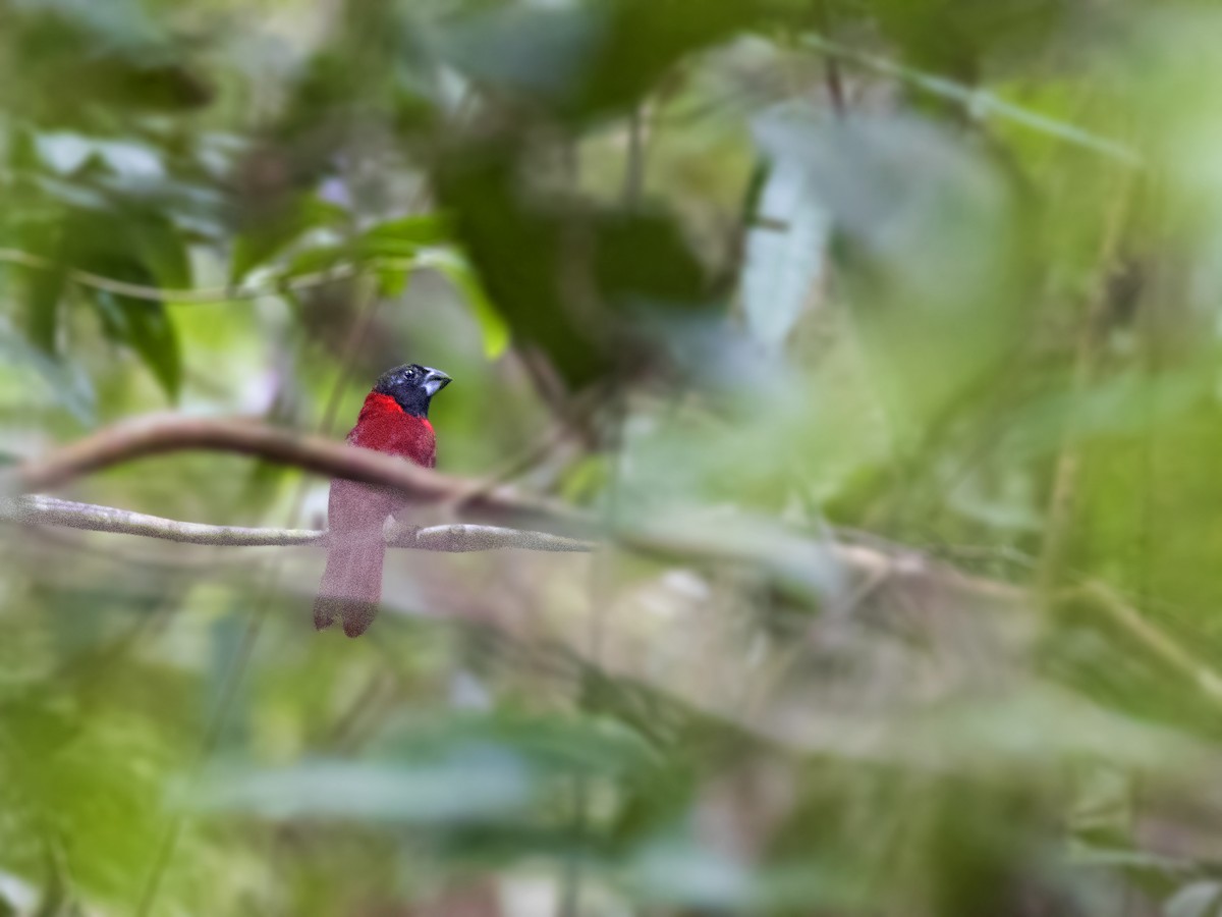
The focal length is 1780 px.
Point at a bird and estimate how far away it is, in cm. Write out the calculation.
Pixel: (373, 502)
Opposite edges: (326, 628), (414, 363)
Size in pixels = sqrt((414 - 326)^2 + (628 - 363)^2) = 279 px
True size ≈ 13.0 cm
Depth = focal length * true size / size in pixels = 1780 * 13.0 / 279 = 82.9 cm
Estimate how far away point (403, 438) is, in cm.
91.4
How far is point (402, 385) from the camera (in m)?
0.96
